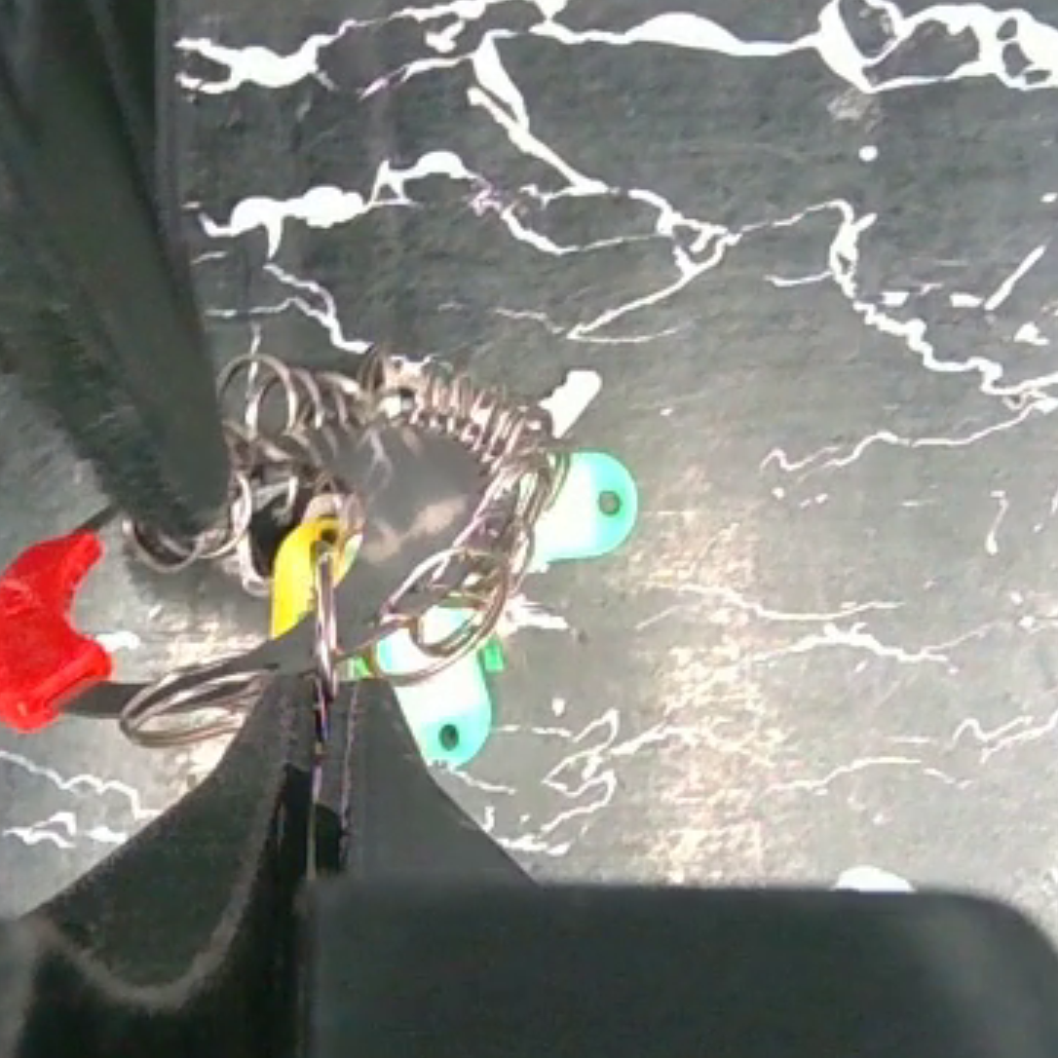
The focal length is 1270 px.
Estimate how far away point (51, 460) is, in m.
0.285
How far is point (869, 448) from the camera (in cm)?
27.1
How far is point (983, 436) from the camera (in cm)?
27.0
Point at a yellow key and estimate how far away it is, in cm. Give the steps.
Position in the image: (293, 568)
Endpoints: (272, 605), (337, 525)
Size in pixels = sqrt((337 - 272)^2 + (605 - 525)^2) = 103 px
True size: about 2.2 cm
Distance = focal length * true size / size in pixels = 1270 * 2.2 / 103 = 27.1 cm
